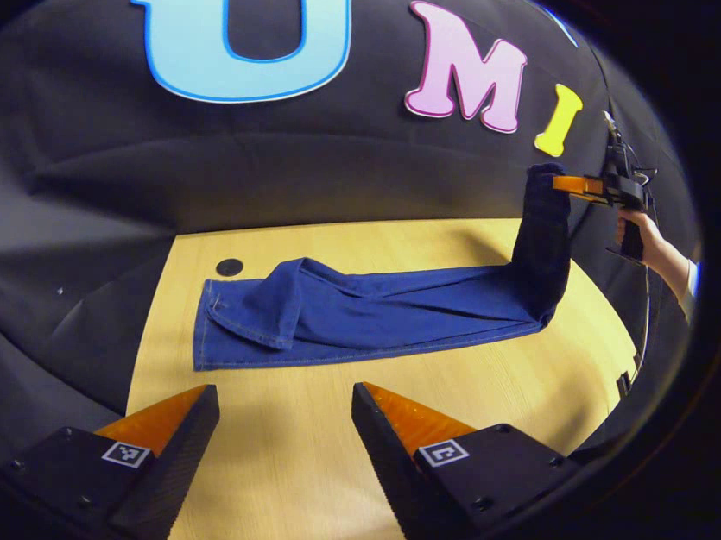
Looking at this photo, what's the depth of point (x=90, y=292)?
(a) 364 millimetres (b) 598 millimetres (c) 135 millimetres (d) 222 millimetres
a
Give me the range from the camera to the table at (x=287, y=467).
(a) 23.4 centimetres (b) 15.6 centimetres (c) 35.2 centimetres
a
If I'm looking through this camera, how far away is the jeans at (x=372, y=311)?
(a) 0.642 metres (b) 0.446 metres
b
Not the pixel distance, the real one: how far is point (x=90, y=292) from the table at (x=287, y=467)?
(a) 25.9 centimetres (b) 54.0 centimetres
b
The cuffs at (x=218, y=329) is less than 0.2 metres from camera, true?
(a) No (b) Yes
a
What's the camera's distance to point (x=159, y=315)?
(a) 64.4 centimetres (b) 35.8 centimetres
b
